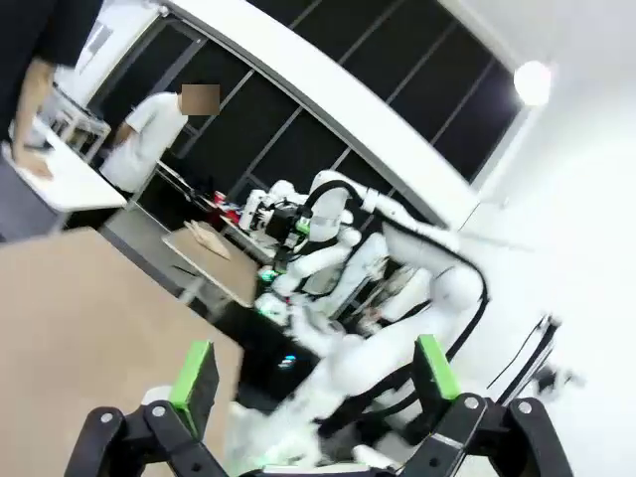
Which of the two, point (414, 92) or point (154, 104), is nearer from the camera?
point (154, 104)

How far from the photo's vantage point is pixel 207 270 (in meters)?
1.864

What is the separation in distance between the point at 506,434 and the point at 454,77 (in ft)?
17.572

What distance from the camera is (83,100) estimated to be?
4290 millimetres

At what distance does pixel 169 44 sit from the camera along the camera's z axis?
177.63 inches

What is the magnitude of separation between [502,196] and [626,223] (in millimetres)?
2084

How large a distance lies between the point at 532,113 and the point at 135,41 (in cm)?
608.8

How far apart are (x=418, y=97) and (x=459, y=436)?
5.016 metres

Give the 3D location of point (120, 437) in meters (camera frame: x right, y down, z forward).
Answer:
(-0.060, 0.059, 0.088)

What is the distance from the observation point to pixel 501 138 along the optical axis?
4678 mm

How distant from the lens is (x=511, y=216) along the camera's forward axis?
3.670 meters

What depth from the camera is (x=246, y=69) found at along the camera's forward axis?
4.538 metres

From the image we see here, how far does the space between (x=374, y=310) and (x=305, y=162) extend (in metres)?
2.217

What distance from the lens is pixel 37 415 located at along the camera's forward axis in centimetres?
32.4

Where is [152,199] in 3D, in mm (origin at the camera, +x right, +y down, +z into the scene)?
(-2270, -634, 4621)

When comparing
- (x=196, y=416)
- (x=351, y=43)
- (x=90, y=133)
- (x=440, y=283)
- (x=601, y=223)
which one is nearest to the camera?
(x=196, y=416)

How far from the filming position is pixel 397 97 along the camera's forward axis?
14.578ft

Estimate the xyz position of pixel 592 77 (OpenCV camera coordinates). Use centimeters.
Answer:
(370.2, -224.9, 340.5)

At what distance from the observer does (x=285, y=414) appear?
0.864 m

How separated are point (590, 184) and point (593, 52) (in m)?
2.068

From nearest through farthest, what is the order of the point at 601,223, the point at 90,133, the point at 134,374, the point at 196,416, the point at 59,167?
1. the point at 196,416
2. the point at 134,374
3. the point at 59,167
4. the point at 601,223
5. the point at 90,133

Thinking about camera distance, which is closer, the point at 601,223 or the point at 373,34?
the point at 601,223

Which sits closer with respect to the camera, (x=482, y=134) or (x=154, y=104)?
(x=154, y=104)
